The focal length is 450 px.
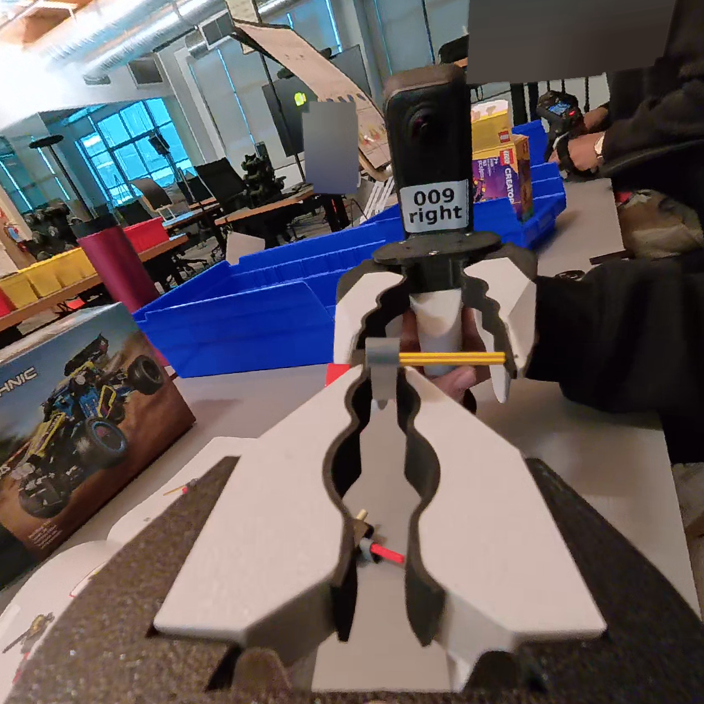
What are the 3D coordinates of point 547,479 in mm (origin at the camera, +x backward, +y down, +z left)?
(-86, 26, -40)

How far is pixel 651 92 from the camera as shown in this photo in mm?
942

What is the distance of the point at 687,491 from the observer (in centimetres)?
81.2

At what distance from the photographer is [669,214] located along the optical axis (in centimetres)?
98.3

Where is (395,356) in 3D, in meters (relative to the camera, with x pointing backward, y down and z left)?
(-0.123, 0.002, -0.013)

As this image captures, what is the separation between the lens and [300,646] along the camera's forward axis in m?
0.065

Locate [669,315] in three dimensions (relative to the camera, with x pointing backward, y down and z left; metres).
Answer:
(-0.276, -0.021, -0.200)

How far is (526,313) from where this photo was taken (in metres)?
0.182

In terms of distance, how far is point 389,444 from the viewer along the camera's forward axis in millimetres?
354

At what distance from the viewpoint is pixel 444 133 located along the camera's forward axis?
0.258 m

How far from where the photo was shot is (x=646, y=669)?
0.051 meters

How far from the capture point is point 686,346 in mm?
265
